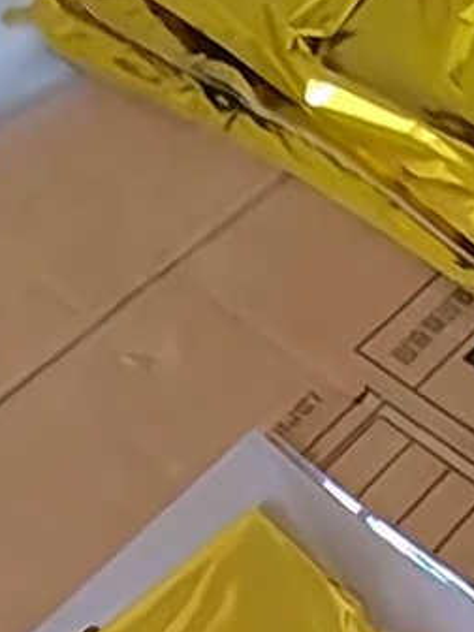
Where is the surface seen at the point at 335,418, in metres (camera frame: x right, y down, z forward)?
(0.033, 0.034, 0.405)

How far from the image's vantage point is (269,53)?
515mm

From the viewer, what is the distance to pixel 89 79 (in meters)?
0.53

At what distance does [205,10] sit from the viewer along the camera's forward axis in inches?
21.11

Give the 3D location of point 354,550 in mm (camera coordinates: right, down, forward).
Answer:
(36, 72, 371)

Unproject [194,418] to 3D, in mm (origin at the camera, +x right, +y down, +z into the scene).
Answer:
(-14, 34, 402)

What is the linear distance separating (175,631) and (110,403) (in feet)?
0.30

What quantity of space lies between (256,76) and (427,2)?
94 millimetres

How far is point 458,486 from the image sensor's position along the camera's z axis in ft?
1.27

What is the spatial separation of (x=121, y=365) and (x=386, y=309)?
0.10 meters

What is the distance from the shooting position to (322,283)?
444 millimetres

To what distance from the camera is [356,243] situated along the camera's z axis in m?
0.45

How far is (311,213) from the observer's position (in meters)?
0.46

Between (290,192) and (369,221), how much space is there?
0.03 m

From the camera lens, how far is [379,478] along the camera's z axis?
1.281 ft

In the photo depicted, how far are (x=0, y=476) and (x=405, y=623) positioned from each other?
0.450ft

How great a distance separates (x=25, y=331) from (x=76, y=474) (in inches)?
2.63

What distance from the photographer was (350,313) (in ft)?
1.43
